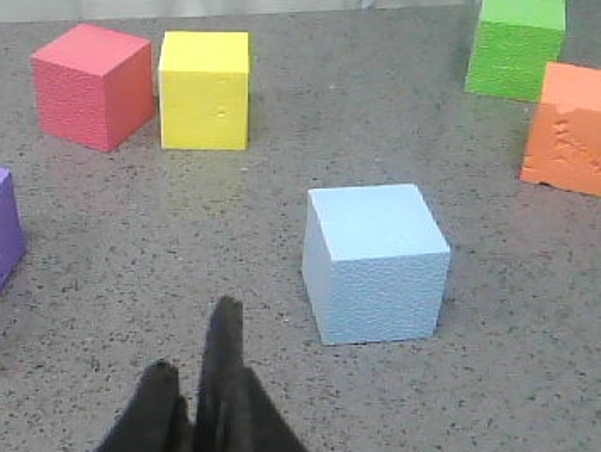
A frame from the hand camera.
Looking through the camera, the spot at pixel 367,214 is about 17.2 inches away.
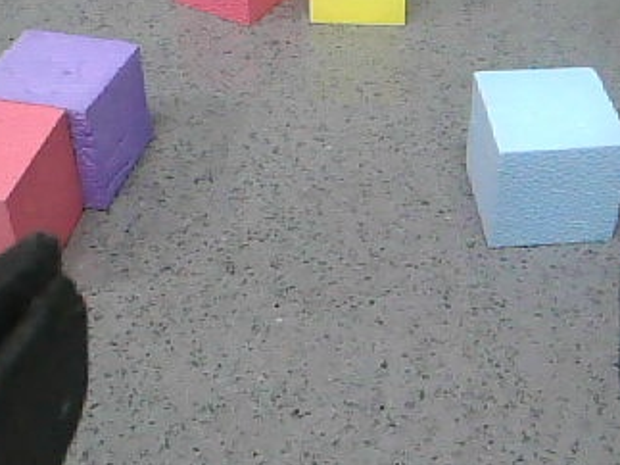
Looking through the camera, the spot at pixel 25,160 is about 15.7 inches away.
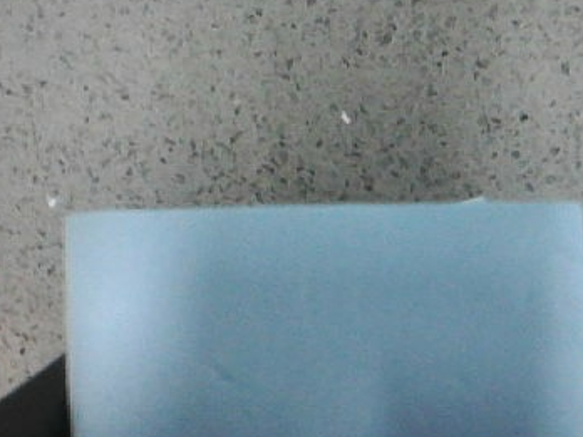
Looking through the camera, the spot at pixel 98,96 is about 10.0 inches away.
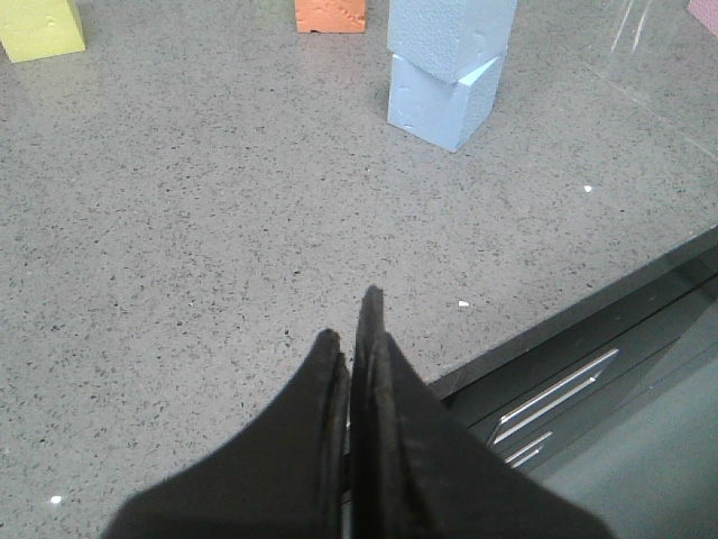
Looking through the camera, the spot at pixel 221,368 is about 11.7 inches away.
